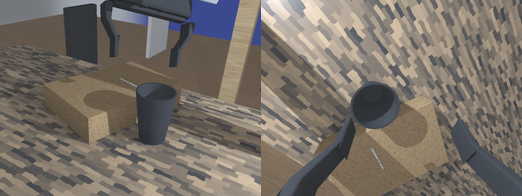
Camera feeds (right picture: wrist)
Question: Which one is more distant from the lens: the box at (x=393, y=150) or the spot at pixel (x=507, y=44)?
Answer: The spot at pixel (x=507, y=44) is farther.

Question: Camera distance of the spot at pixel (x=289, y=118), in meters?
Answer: That's 0.243 meters.

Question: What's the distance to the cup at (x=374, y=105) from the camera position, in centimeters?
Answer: Approximately 25.1 centimeters.

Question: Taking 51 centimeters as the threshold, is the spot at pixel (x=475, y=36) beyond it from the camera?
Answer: no

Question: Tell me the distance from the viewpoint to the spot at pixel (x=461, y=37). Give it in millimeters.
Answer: It's roughly 272 millimeters from the lens.

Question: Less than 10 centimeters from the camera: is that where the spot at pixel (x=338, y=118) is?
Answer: no

